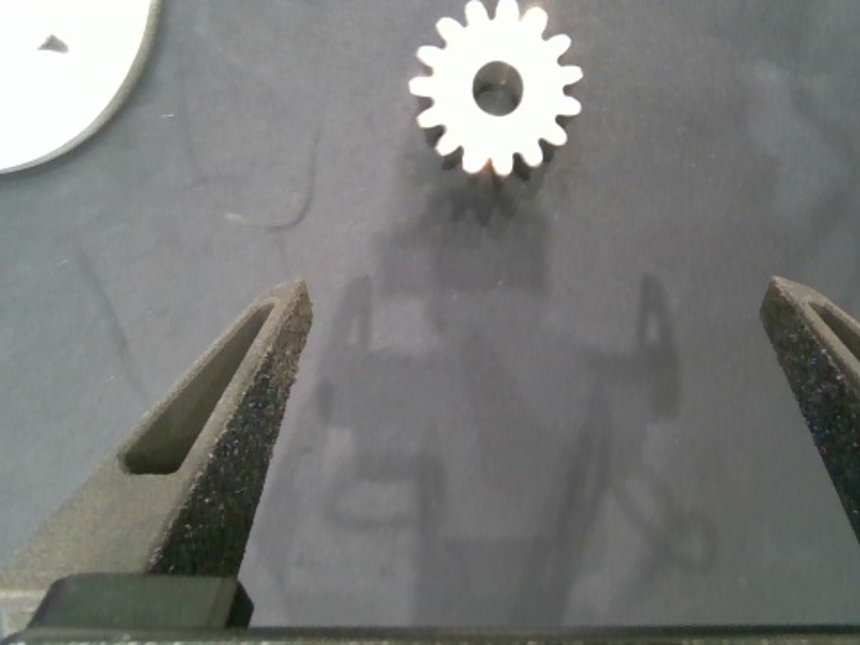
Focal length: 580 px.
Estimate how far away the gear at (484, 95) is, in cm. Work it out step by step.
Physical size ~ 4.1 cm
Edge pixels: (444, 131), (554, 36)
Size in the image = sqrt((554 - 444)**2 + (131 - 36)**2) = 145 px
Distance from the camera = focal length * physical size / size in the image = 580 * 4.1 / 145 = 16.4 cm
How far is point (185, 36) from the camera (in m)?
0.20
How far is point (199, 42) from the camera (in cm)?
19.5
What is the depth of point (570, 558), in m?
0.23
